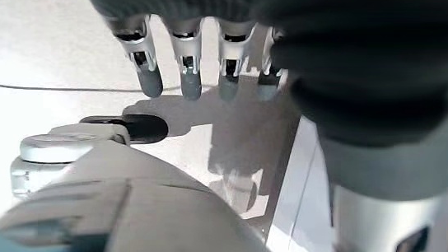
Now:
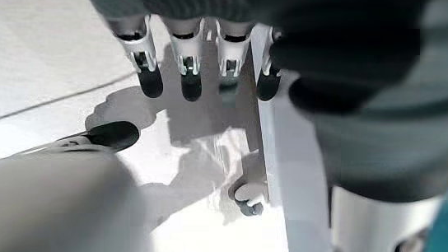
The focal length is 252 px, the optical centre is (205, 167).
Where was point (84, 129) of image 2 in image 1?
[121, 114]
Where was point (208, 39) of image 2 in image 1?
hidden
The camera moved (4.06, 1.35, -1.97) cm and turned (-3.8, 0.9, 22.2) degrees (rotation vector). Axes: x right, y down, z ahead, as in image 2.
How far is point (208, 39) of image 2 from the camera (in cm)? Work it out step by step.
In image 1: hidden, so can't triangulate
Depth by eye ≈ 68.7 cm
